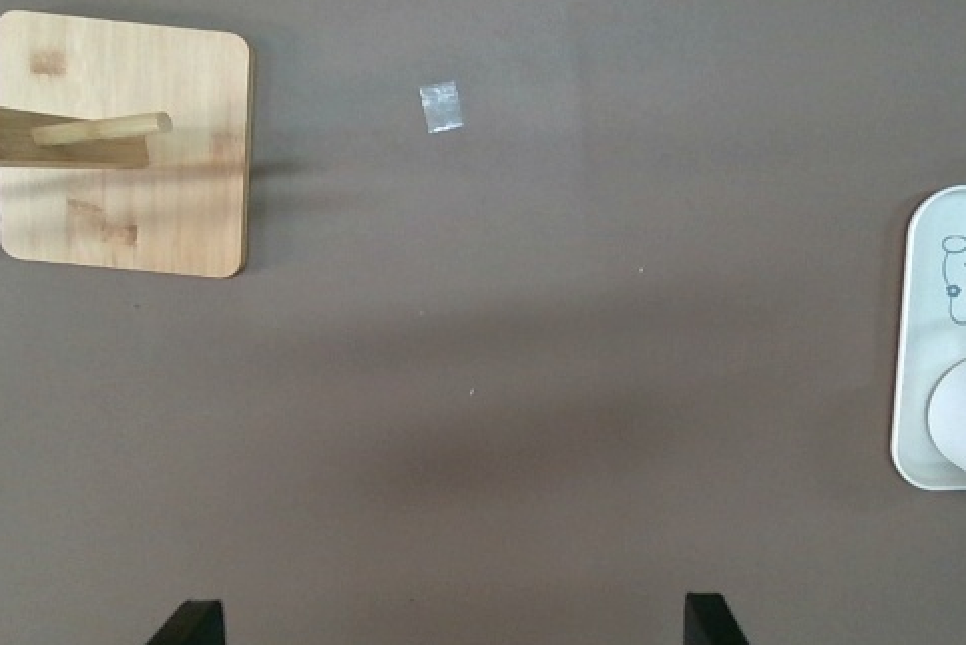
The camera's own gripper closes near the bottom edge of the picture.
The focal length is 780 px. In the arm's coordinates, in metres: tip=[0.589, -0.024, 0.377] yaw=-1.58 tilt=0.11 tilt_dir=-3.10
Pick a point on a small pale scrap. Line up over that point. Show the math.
Small pale scrap: pixel (442, 105)
Where the gripper would land: (490, 302)
Gap right in the image ≈ -0.028 m
Gap up in the image ≈ 0.133 m
Image right, in the arm's axes = (cos(yaw), sin(yaw)) = (cos(-1.58), sin(-1.58)) = (-0.009, -1.000)
Image up, in the arm's axes = (-sin(yaw), cos(yaw)) = (1.000, -0.009)
Move = gap right × image right + gap up × image up = -0.028 × (-0.009, -1.000) + 0.133 × (1.000, -0.009) = (0.133, 0.027) m
New position = tip + move = (0.589, -0.024) + (0.133, 0.027) = (0.722, 0.003) m
Distance to move = √(0.133² + 0.027²) = 0.136 m
Lined up before the move (within 0.02 m)? 0.136 ≥ 0.02, so no
